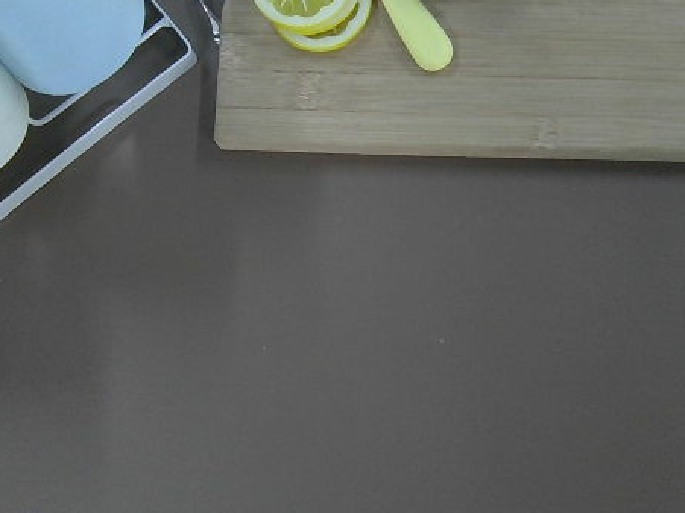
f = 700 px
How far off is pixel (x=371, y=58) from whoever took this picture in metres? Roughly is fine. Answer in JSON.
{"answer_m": 0.40}
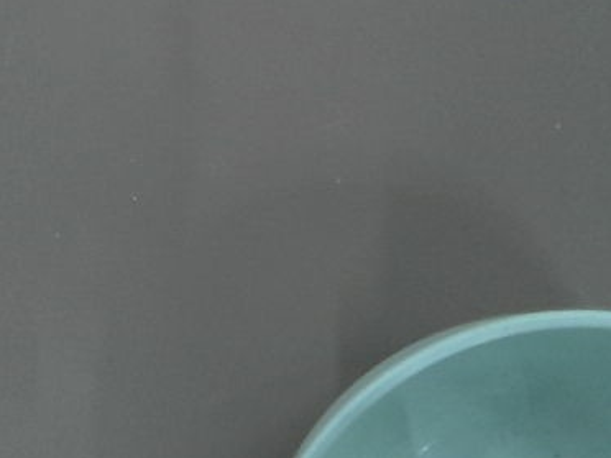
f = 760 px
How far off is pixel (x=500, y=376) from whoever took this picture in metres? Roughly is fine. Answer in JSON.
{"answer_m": 0.20}
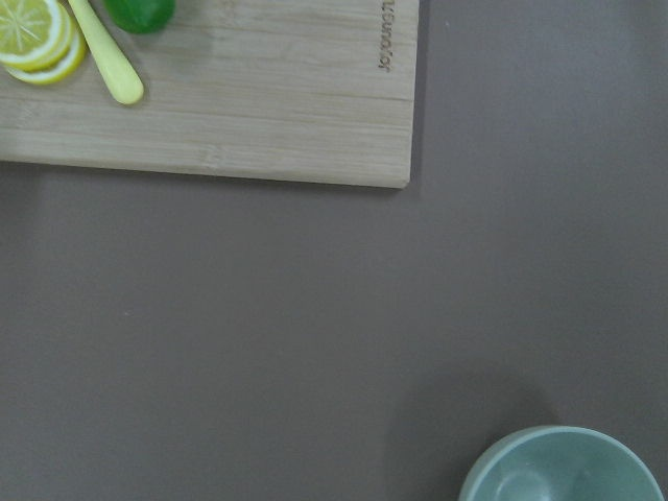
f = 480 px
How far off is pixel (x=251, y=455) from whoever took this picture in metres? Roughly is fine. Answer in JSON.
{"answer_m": 0.33}
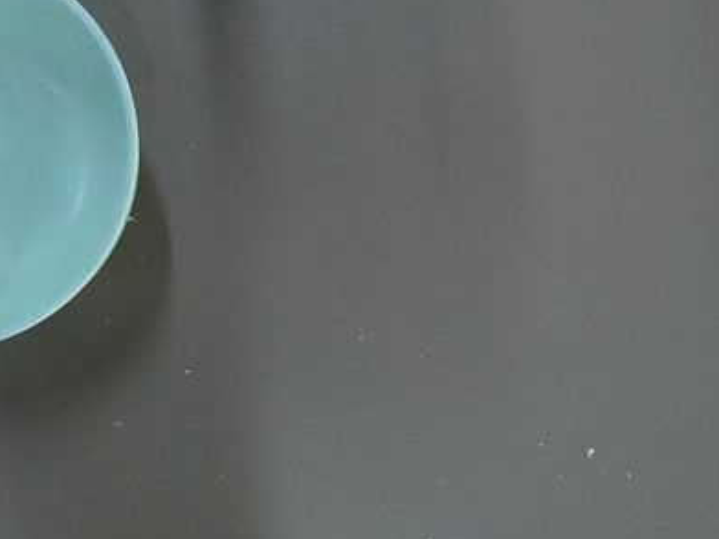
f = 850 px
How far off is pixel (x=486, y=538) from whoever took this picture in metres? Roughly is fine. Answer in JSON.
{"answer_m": 0.34}
